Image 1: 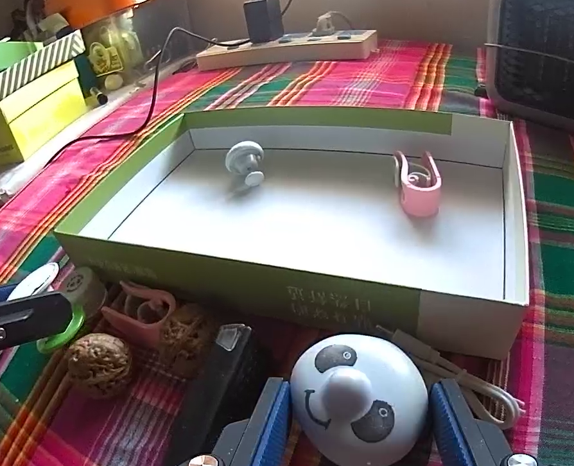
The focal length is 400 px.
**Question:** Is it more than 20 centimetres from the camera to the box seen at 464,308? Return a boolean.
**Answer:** False

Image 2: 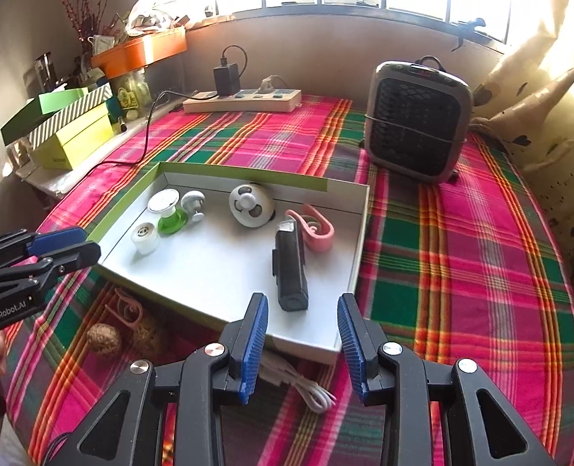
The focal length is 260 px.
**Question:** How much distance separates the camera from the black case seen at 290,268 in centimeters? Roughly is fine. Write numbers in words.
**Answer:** Seventeen centimetres.

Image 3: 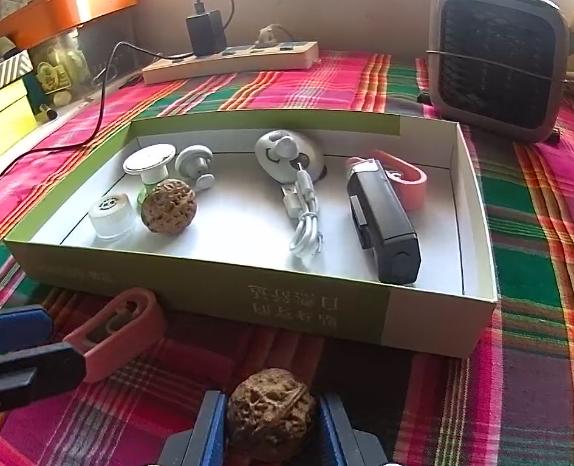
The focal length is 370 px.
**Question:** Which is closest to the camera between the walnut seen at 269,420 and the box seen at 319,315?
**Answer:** The walnut.

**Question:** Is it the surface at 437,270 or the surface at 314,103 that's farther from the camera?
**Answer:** The surface at 314,103.

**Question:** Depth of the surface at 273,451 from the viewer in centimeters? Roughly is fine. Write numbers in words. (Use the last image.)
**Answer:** Ten centimetres.

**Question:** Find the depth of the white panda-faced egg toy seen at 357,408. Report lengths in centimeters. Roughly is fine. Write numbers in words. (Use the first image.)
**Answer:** Ten centimetres.

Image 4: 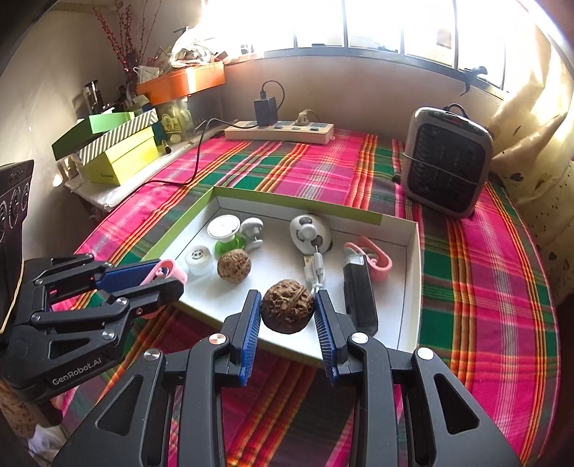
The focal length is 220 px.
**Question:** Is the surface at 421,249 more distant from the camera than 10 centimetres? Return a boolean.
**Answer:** True

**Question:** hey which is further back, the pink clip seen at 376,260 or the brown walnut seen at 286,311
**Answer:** The pink clip.

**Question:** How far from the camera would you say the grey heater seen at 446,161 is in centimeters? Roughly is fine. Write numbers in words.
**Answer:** Twenty centimetres.

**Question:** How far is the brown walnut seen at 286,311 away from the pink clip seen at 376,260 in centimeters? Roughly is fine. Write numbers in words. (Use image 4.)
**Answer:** Twelve centimetres.

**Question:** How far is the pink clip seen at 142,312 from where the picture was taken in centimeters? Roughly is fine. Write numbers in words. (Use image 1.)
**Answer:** Eighteen centimetres.

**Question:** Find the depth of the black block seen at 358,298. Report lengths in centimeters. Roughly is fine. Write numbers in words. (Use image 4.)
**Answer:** Fifteen centimetres.

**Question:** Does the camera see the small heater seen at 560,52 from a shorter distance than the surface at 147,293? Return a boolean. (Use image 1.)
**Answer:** False

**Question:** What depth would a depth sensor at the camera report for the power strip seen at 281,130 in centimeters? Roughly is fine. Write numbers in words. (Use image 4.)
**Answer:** Forty-three centimetres.

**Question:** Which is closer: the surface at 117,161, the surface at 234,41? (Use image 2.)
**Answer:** The surface at 117,161.

